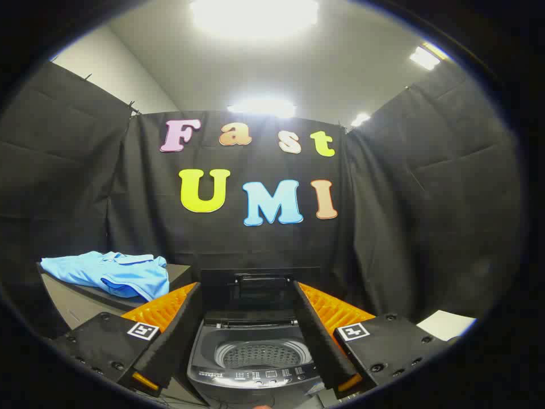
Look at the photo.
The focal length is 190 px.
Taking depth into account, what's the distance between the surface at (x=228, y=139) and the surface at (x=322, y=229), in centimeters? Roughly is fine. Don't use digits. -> Ninety-nine centimetres.
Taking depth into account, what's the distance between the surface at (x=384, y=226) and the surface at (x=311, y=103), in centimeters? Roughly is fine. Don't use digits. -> Two hundred fifty-nine centimetres.
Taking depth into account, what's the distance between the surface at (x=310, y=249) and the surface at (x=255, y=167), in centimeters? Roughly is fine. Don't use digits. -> Seventy-three centimetres.
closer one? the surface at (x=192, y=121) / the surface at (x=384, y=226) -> The surface at (x=384, y=226).
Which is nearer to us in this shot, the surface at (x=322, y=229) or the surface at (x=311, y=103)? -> The surface at (x=322, y=229).
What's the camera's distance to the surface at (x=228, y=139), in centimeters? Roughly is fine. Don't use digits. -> One hundred twenty-eight centimetres.
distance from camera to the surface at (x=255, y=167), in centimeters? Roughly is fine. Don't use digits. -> One hundred twenty-four centimetres.
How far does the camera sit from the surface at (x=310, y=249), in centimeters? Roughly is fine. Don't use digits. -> One hundred seventeen centimetres.
